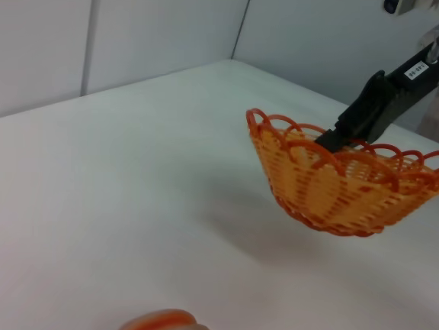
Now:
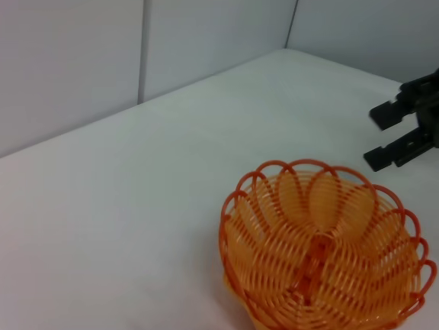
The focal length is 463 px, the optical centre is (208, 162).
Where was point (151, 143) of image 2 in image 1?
[90, 134]
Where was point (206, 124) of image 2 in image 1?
[148, 121]
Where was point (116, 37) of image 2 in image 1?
[62, 27]
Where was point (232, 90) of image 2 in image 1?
[176, 92]
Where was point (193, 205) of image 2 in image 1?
[128, 194]
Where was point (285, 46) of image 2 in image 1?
[231, 57]
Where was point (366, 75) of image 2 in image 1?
[304, 90]
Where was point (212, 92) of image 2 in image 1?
[156, 92]
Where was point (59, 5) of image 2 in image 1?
out of view
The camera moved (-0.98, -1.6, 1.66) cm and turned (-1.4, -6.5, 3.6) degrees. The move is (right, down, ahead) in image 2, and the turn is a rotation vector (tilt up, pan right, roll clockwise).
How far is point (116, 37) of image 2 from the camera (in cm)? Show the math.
In image 1: (62, 27)
Lens distortion: small
Without the rotation = (62, 27) rotated by (1.4, 6.5, -3.6) degrees = (109, 26)
Parallax in y = 26 - 37 = -11 px
Pixels from centre = 26 - 162 = -136 px
Depth = (focal length × move down - pixels from centre × move ahead) / parallax = (463 × (-1.6) - (-136) × 1.66) / (-11) = (-740.8 - (-225.76)) / (-11) = -515.04 / (-11) = 46.8 cm
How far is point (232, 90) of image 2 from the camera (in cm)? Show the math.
In image 1: (176, 92)
Lens distortion: small
Without the rotation = (176, 92) rotated by (1.4, 6.5, -3.6) degrees = (224, 81)
Parallax in y = 81 - 90 = -9 px, too small to triangulate
Estimated depth ≈ 63.0 cm
